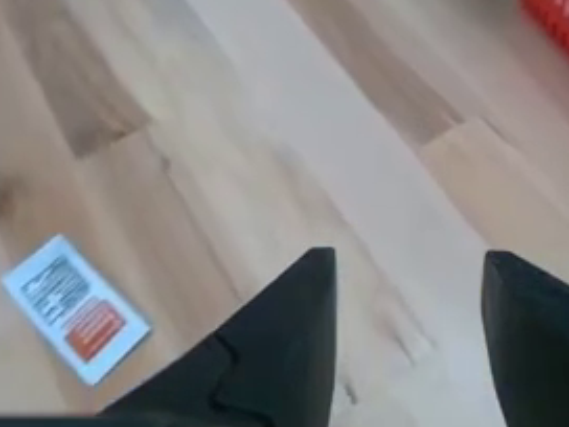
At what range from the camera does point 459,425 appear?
251 millimetres

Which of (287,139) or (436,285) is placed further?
(287,139)

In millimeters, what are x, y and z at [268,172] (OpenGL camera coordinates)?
(-6, 19, -310)

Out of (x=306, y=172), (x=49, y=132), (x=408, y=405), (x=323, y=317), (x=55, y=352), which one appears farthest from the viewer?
(x=49, y=132)

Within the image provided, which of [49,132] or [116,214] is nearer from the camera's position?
[116,214]

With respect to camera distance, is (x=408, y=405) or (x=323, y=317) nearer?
(x=323, y=317)

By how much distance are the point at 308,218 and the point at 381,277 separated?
4.1cm

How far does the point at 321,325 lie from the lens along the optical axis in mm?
83

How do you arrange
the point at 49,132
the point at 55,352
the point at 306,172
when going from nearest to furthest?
the point at 55,352
the point at 306,172
the point at 49,132

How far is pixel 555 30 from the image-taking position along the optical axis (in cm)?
31.4

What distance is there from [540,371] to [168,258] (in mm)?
230

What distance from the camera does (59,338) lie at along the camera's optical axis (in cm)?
28.6

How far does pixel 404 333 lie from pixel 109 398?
0.381 ft

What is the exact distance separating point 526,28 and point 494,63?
0.029 metres

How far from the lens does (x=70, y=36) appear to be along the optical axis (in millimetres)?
364

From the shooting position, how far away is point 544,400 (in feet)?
0.262

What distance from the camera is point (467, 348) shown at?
0.862 ft

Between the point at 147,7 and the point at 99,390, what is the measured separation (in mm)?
201

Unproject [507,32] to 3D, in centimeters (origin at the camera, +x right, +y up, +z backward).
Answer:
(11.3, 9.2, -33.0)

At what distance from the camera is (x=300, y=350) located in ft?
0.239

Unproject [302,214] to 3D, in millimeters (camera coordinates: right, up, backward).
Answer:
(9, 0, -298)

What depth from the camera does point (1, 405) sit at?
0.278 metres

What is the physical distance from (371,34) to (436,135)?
0.069 metres
